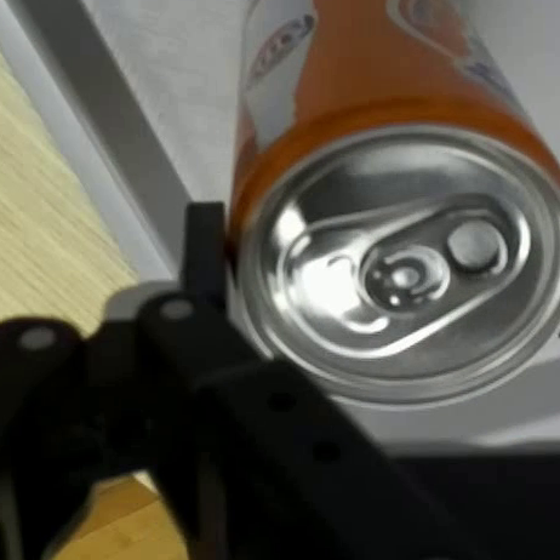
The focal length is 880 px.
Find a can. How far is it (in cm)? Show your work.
Position in the image: (406, 238)
Opposite edges: (233, 187), (553, 156)
Size in the image = √((553 - 233)² + (187 - 156)²) = 321 px
Physical size ≈ 5.1 cm
Distance from the camera = focal length · physical size / size in the image = 880 · 5.1 / 321 = 14.0 cm
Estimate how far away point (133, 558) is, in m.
1.44
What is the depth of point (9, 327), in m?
0.12
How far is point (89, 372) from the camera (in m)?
0.12
